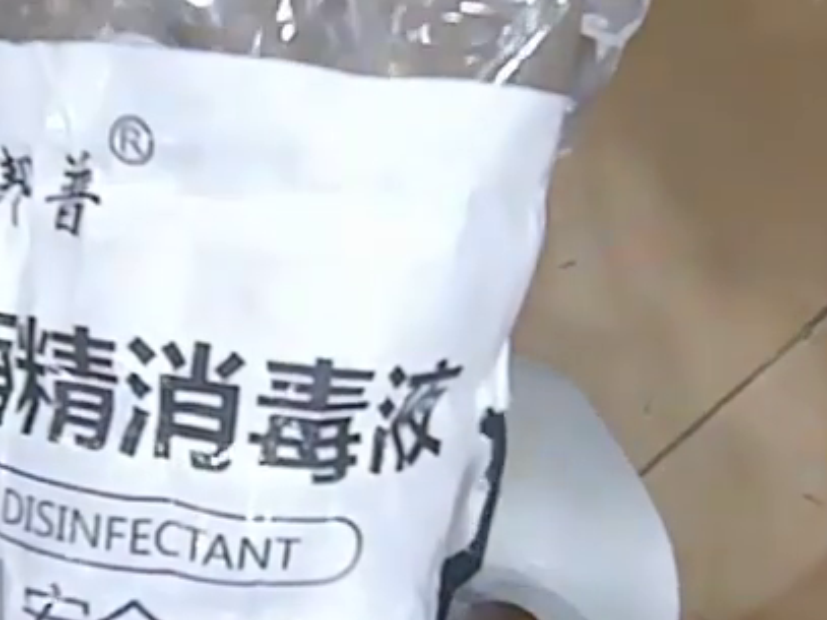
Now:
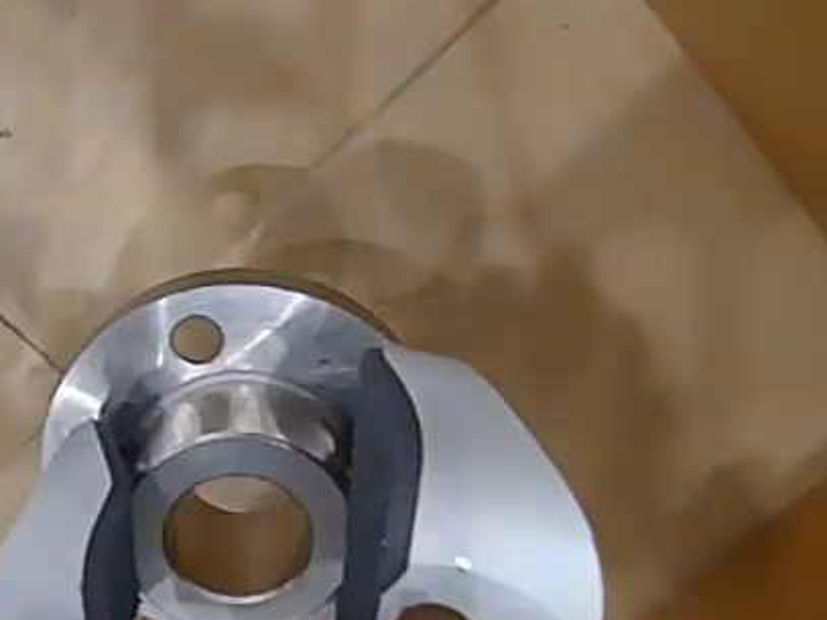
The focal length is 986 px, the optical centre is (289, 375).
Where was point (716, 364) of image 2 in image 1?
out of view
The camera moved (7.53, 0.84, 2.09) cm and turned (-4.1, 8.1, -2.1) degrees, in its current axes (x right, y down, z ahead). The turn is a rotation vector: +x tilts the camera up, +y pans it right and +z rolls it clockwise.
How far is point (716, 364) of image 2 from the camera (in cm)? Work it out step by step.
Match in image 1: out of view, so can't triangulate
Depth ≈ 18.7 cm
